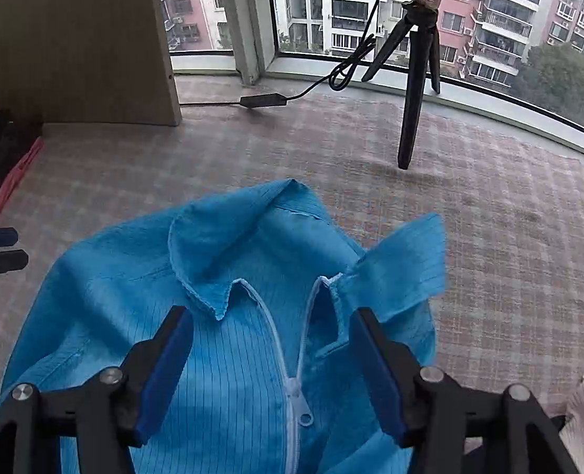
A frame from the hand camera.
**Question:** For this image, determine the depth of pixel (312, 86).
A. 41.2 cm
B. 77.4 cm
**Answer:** A

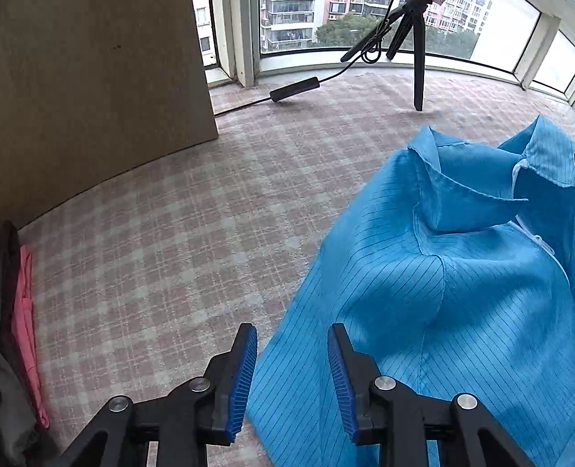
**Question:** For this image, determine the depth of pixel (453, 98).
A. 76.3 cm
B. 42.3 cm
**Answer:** B

